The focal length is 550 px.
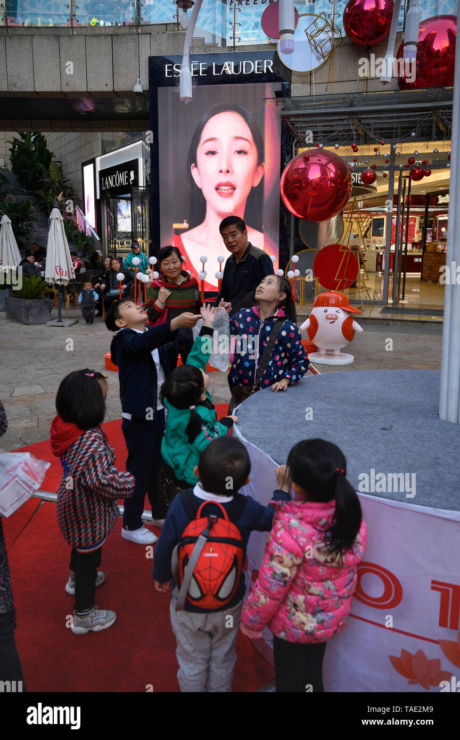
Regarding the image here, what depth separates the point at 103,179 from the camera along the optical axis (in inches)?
914

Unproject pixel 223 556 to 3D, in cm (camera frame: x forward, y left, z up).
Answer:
(180, 2, -61)

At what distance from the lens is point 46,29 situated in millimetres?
13148

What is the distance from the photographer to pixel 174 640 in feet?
7.93

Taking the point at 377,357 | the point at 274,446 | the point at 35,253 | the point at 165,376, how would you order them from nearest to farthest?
the point at 274,446 < the point at 165,376 < the point at 377,357 < the point at 35,253

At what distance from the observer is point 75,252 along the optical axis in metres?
20.7

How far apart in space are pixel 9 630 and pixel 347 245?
497 inches

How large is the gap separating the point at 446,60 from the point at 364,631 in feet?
27.9

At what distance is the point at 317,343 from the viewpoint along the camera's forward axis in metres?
8.27

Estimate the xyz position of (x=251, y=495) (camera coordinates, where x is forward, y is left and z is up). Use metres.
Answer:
(2.54, -0.10, -0.59)

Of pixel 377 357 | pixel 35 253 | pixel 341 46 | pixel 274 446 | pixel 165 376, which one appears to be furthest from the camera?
pixel 35 253

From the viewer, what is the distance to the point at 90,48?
12875 millimetres

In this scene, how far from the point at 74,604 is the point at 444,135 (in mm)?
11803

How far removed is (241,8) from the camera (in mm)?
11914

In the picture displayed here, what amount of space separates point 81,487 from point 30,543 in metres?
1.22

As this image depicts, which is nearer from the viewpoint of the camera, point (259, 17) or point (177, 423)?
point (177, 423)

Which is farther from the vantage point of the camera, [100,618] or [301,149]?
[301,149]

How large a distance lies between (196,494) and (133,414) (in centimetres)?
125

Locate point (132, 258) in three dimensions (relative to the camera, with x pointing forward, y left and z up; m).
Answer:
(9.42, 1.69, 1.93)

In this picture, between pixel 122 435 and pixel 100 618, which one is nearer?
pixel 100 618

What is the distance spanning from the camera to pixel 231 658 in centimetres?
192

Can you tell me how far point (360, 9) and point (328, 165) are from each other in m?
6.57

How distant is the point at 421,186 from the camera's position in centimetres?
1573
